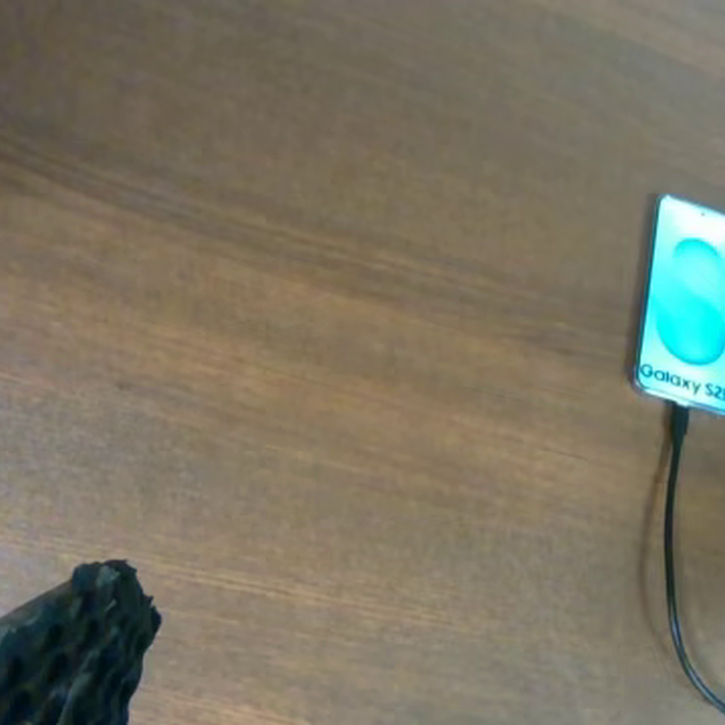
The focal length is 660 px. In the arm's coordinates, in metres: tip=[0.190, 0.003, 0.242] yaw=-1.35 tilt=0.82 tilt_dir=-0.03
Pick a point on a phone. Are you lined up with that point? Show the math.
Phone: at (689, 331)
Spot straight below the gripper: (327, 587)
Gap right in the image ~ 0.220 m
Gap up in the image ~ 0.159 m
Image right, in the arm's axes = (cos(yaw), sin(yaw)) = (cos(-1.35), sin(-1.35)) = (0.219, -0.976)
Image up, in the arm's axes = (-sin(yaw), cos(yaw)) = (0.976, 0.219)
Move = gap right * image right + gap up * image up = 0.220 * (0.219, -0.976) + 0.159 * (0.976, 0.219) = (0.203, -0.180) m
Goal = tip + move = (0.190, 0.003) + (0.203, -0.180) = (0.393, -0.177) m
Distance to move = sqrt(0.203**2 + (-0.180)**2) = 0.271 m
Lined up (within 0.02 m)? 0.271 >= 0.02, so no
